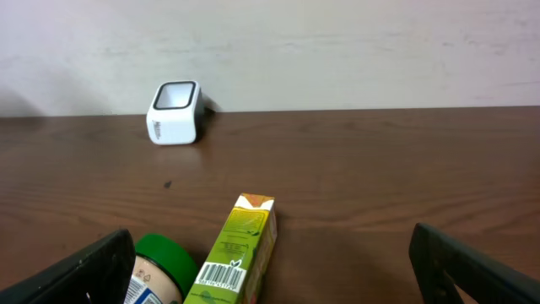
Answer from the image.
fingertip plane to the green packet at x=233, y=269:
3 inches
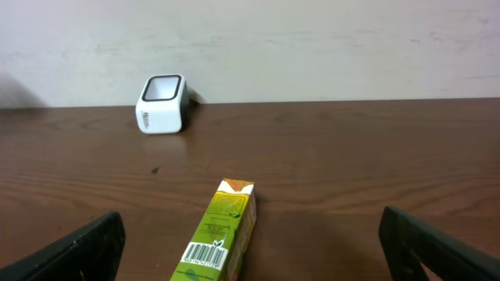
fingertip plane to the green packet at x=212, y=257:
3 inches
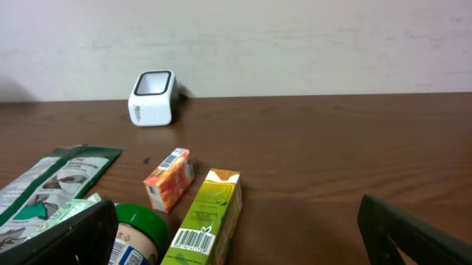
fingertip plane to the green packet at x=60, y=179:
8 inches
